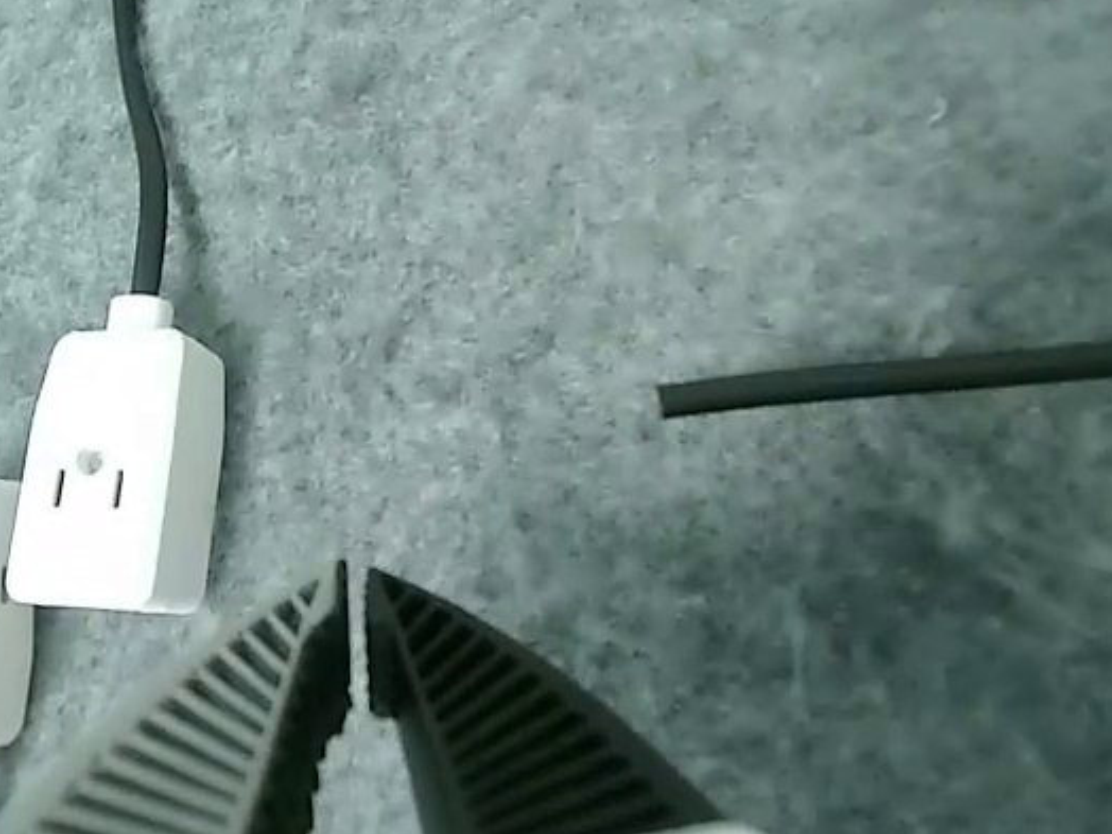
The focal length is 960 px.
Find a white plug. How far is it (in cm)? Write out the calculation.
Pixel: (128, 425)
Opposite edges: (103, 607), (145, 296)
Size in pixels = sqrt((145 - 103)^2 + (607 - 296)^2) = 314 px
Actual size ≈ 5.6 cm
Distance = focal length * actual size / size in pixels = 960 * 5.6 / 314 = 17.1 cm
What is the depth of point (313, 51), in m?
0.20
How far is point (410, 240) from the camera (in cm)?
17.9
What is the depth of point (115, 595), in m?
0.16
